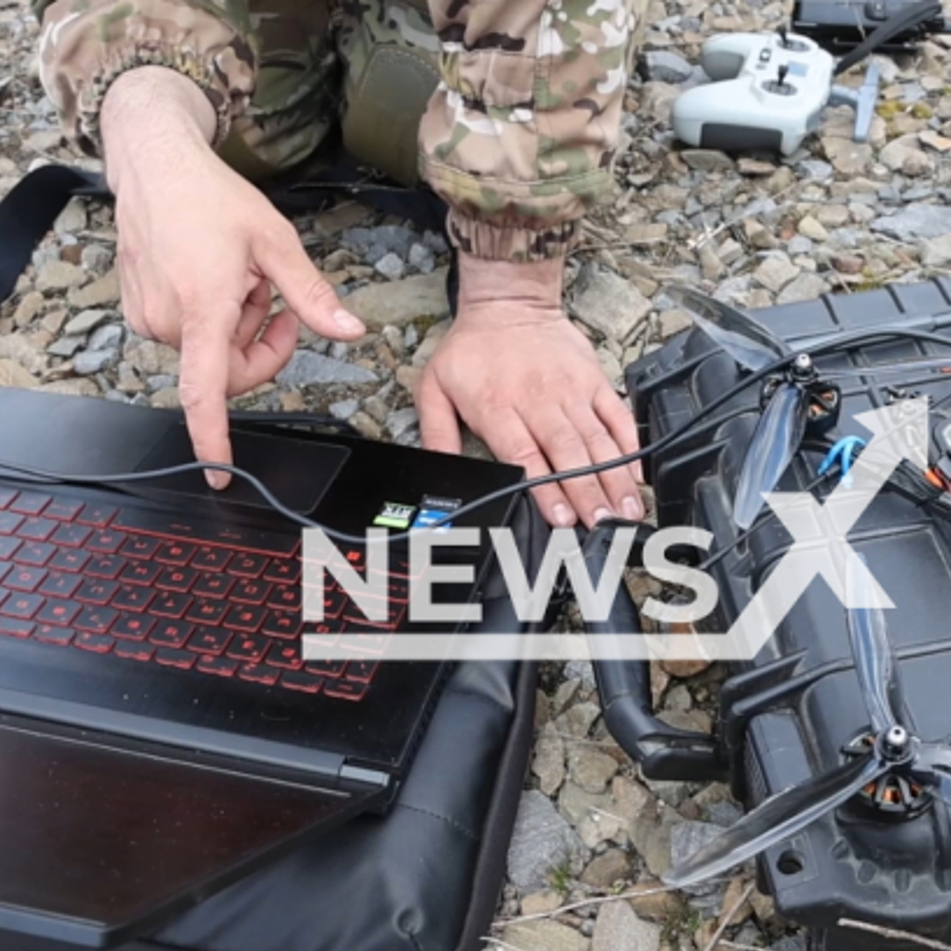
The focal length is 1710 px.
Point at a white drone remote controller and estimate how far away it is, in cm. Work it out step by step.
Pixel: (756, 94)
Edge pixels: (674, 127), (830, 64)
Span in the image = √((830 - 674)² + (127 - 64)²) = 168 px
Physical span ≈ 14.1 cm
Distance = focal length · physical span / span in the image = 1710 · 14.1 / 168 = 143.5 cm
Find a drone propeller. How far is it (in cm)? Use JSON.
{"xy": [926, 768], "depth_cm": 83.5}
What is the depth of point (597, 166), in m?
1.22
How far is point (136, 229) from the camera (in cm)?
107.1
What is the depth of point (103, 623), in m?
0.98
